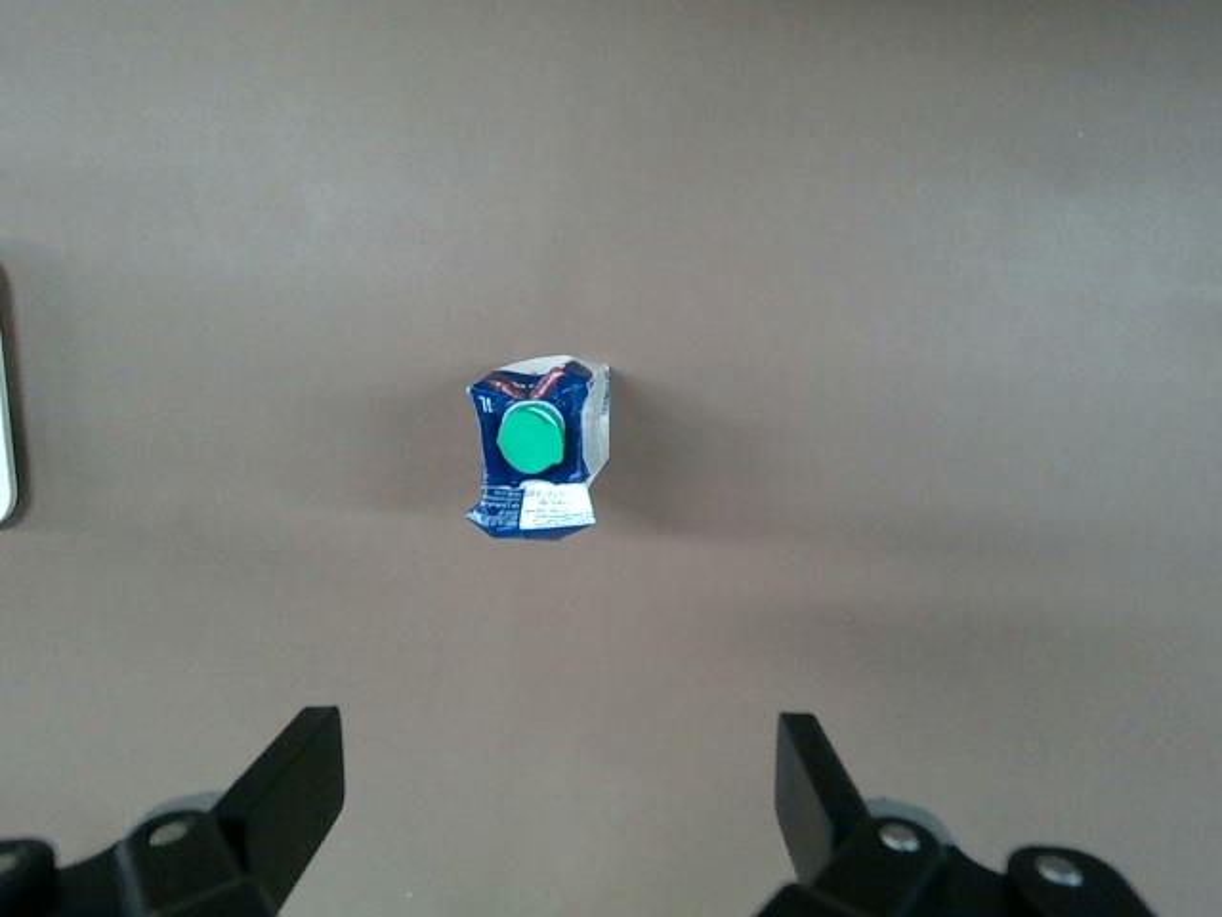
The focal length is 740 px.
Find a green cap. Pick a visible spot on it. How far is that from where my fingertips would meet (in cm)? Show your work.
Where the fingertips would meet: pixel (567, 730), depth ~ 16.4 cm
Green cap: pixel (531, 425), depth ~ 34.6 cm
Forward = object depth - fingertip depth = 34.6 - 16.4 = 18.2 cm
Right of the fingertips ~ -2.8 cm
Down from the fingertips ~ -7.7 cm
Straight-line distance = sqrt(forward**2 + right**2 + down**2) = sqrt(18.2**2 + (-2.8)**2 + (-7.7)**2) = 20.0 cm
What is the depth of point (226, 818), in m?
0.114
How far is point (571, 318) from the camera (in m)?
0.534
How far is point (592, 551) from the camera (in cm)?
56.7
